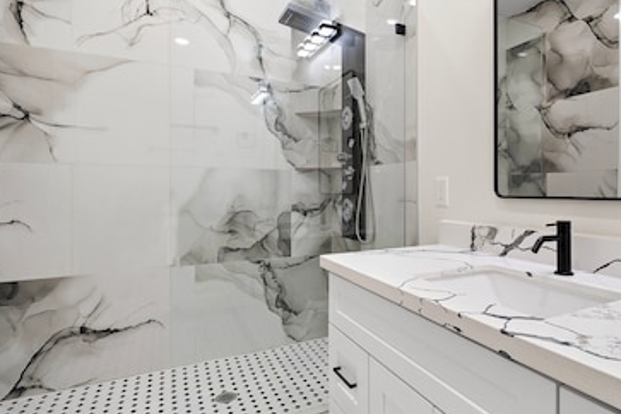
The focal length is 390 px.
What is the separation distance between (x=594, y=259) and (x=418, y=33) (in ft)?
3.90

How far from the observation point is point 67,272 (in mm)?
2072

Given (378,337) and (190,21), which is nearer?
(378,337)

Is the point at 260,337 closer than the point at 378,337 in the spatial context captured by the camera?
No

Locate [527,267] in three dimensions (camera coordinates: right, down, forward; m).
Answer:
(0.62, 0.17, 1.04)

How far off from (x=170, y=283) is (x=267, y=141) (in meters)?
0.87

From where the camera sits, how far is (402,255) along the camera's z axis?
4.32 ft

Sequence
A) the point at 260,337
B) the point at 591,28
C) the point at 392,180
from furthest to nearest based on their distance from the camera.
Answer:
the point at 260,337 → the point at 392,180 → the point at 591,28

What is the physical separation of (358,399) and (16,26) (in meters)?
2.10

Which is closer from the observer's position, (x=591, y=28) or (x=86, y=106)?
(x=591, y=28)

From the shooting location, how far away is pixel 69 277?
2078mm

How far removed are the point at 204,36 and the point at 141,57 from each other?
1.02ft

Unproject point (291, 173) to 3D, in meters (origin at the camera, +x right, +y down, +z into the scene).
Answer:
(-0.07, -0.19, 2.14)

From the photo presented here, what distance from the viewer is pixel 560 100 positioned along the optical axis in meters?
1.03

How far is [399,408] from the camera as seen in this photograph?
90 cm

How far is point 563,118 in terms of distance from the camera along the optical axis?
1019mm

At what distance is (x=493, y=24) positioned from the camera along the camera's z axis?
1232 mm

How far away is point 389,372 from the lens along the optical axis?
949mm

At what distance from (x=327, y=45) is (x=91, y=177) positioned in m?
1.32

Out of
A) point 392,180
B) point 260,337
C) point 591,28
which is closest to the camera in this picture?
point 591,28

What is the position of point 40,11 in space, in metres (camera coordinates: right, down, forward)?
(-1.18, -0.89, 1.95)

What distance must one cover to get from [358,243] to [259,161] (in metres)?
0.67

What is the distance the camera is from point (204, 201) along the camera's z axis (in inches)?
83.3
